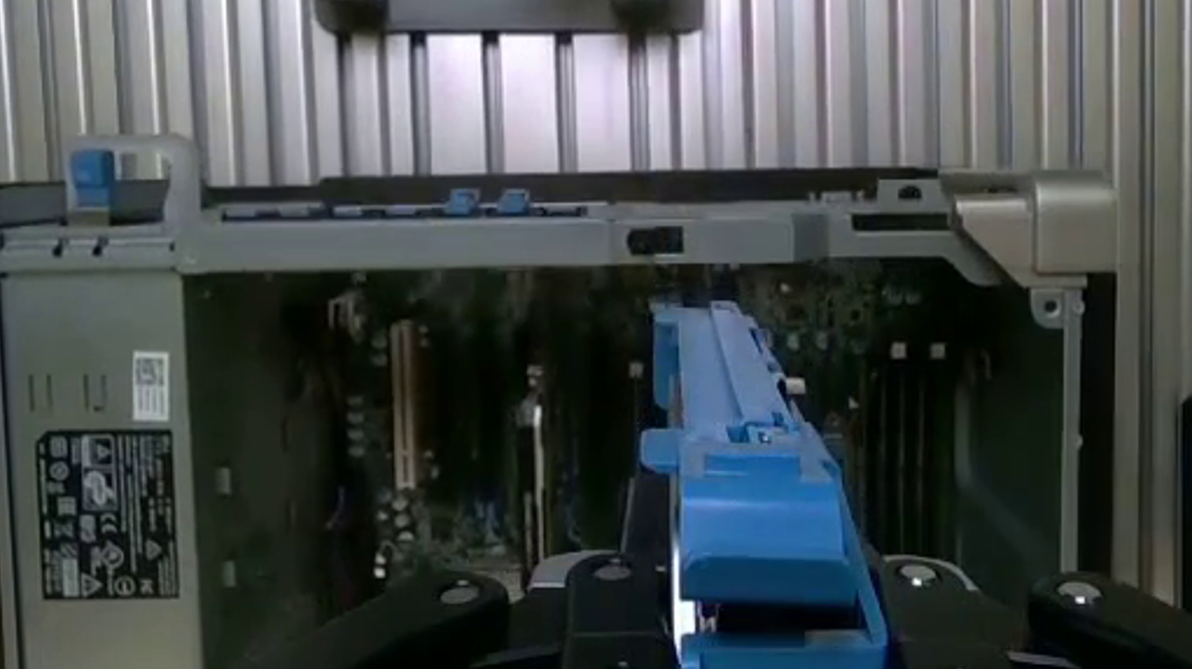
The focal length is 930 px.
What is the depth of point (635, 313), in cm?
48.1
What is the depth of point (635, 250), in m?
0.33
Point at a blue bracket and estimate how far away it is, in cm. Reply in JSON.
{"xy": [766, 532], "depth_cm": 11.0}
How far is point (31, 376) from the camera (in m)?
0.33
